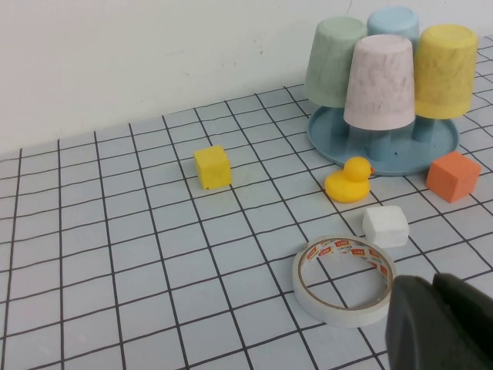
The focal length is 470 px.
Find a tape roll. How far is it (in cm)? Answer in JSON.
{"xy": [365, 315], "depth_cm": 39.0}
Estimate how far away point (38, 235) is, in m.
0.499
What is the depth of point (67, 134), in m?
0.652
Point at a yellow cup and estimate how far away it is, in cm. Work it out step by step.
Position in the image: (445, 54)
Edge pixels: (439, 118), (448, 24)
Size in the image = sqrt((448 - 439)**2 + (118 - 24)**2) = 94 px
True size ~ 10.1 cm
Depth = focal length * true size / size in the image = 470 * 10.1 / 94 = 50.5 cm
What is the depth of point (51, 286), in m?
0.444
